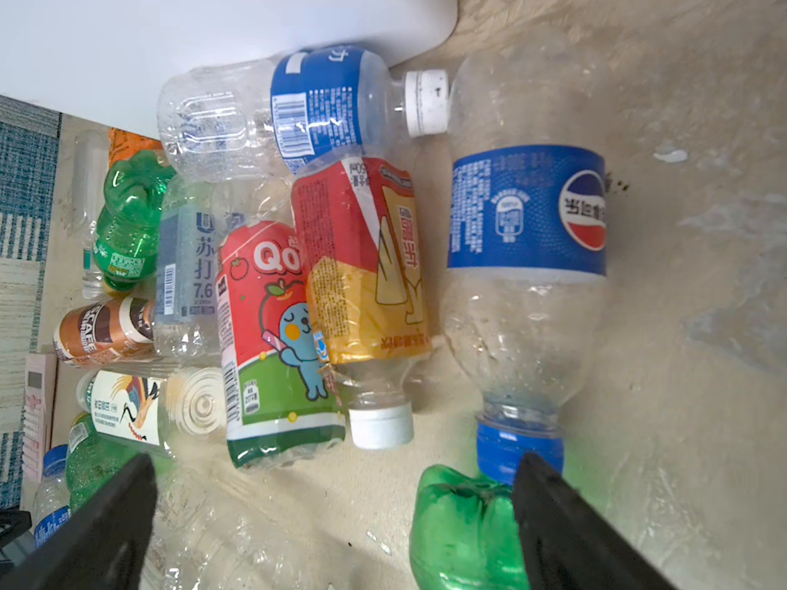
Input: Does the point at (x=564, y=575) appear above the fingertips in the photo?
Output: No.
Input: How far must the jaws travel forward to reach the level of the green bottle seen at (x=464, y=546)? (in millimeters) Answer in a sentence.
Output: Along the gripper's pointing direction, the green bottle seen at (x=464, y=546) lies ahead of the fingertips by 25 millimeters.
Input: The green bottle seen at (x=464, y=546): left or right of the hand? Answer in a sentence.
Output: Measured against the claw, the green bottle seen at (x=464, y=546) lies right.
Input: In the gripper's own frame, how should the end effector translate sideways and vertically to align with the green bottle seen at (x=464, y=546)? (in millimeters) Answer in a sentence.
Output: To center the green bottle seen at (x=464, y=546) on the tool axis, the gripper moves 47 millimeters to the right and 70 millimeters down.
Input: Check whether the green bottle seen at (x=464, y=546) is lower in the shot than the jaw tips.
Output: Yes.
